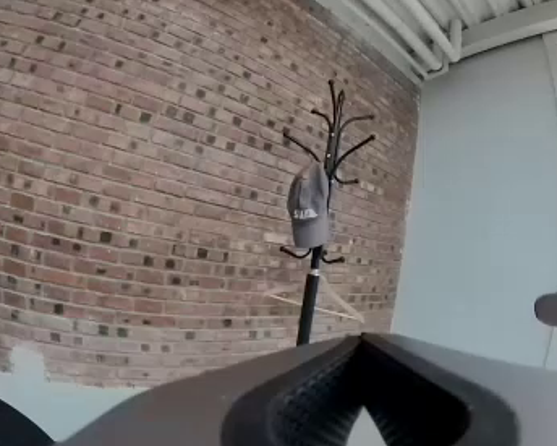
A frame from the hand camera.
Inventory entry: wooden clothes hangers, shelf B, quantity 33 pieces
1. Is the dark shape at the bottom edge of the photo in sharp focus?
No, the dark shape at the bottom looks blurry.
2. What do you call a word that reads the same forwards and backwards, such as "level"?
It is called a palindrome.
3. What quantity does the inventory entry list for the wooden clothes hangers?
The entry lists 33 pieces.
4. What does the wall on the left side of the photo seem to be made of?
It seems to be made of bricks.
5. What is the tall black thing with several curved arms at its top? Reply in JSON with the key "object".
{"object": "coat rack"}
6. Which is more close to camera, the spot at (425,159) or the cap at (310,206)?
cap at (310,206)
